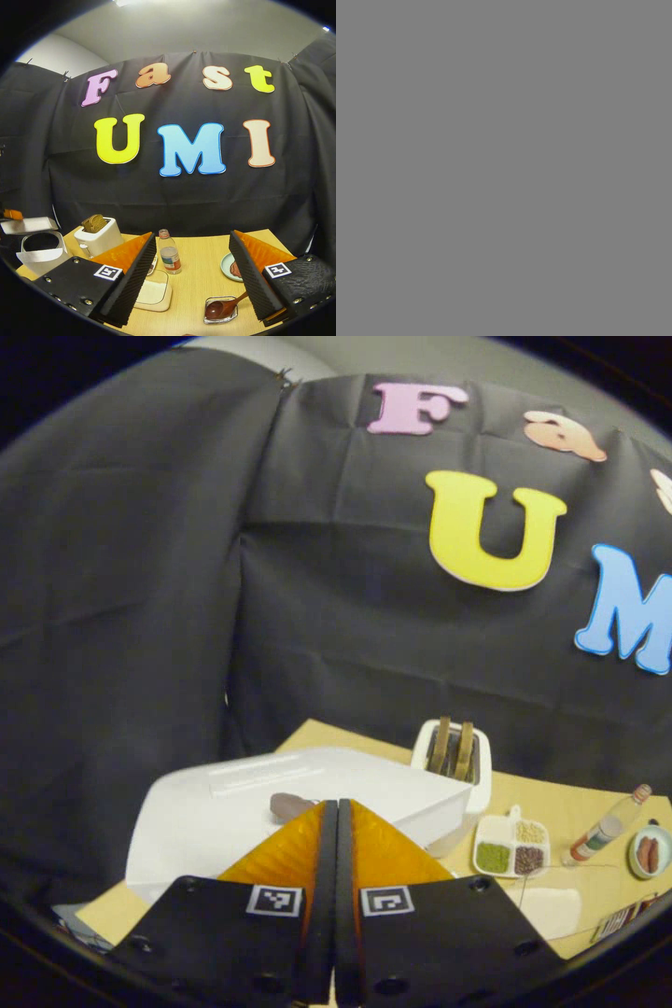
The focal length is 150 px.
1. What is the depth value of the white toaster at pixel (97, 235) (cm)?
47.2
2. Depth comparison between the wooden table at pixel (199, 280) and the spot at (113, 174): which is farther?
spot at (113, 174)
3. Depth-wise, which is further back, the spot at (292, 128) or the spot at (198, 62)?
spot at (198, 62)
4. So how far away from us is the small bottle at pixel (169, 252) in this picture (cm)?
40.1
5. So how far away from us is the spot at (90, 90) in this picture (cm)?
79.6
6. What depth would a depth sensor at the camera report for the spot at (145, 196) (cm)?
79.6
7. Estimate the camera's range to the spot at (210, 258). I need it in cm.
47.7
